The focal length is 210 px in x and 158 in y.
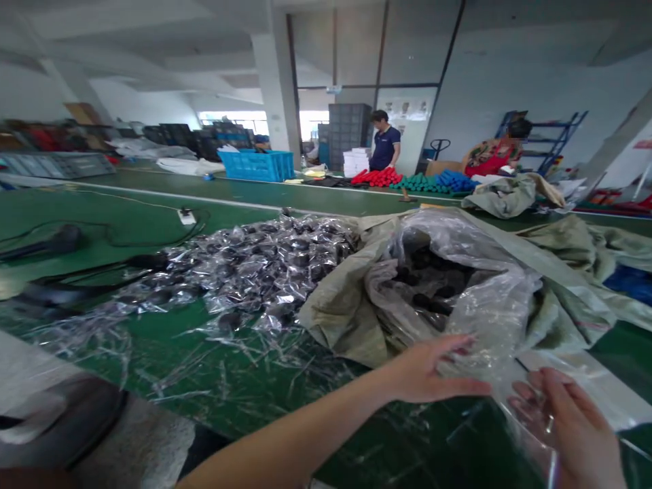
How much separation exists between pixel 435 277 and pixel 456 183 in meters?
1.457

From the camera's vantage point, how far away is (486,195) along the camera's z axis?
1.154 metres

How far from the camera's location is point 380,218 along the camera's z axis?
68.5cm

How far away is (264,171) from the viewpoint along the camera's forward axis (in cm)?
188.8

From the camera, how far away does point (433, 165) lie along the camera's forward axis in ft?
11.669

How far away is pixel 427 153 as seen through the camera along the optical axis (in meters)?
4.377

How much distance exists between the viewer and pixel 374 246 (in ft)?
1.597

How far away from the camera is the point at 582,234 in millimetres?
596

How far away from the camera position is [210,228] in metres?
1.205

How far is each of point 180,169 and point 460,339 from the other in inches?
105.03

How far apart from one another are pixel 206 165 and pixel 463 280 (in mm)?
2624

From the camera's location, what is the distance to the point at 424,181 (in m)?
1.716

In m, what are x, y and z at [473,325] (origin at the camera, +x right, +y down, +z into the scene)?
(0.281, 0.203, 0.373)

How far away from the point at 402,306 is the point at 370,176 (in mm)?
1832

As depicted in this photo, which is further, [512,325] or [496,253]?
[496,253]

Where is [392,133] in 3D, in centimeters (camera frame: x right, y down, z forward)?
(81.8, -179.3, 255.3)

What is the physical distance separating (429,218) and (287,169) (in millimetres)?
1834

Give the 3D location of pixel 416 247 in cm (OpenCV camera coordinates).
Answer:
(34.6, 1.7, 77.4)

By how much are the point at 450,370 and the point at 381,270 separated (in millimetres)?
304
